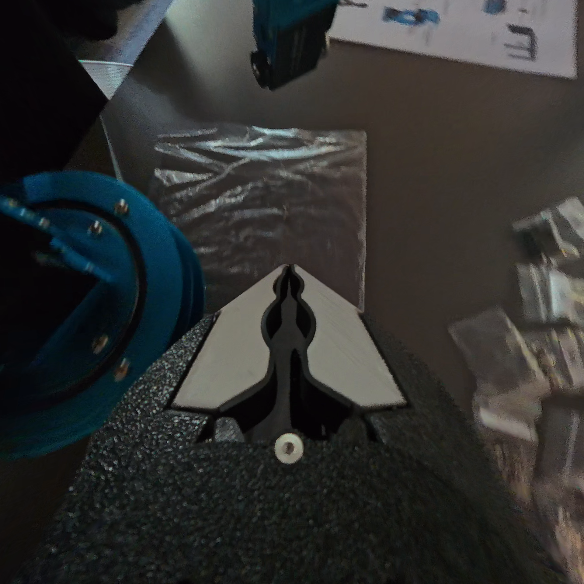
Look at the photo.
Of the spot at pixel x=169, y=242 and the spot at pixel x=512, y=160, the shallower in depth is the spot at pixel x=169, y=242.
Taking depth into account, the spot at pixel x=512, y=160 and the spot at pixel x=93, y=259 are 11.8 in apart.
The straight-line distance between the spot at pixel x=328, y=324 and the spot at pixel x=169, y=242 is 3.1 in.
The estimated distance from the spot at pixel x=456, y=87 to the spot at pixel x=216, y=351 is 11.8 in.
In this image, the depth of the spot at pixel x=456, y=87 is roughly 8.6 in.
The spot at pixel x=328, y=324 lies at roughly 3.5 in from the camera.
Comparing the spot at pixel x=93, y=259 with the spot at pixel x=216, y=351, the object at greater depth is the spot at pixel x=93, y=259.
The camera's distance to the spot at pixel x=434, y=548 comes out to 1.5 in.
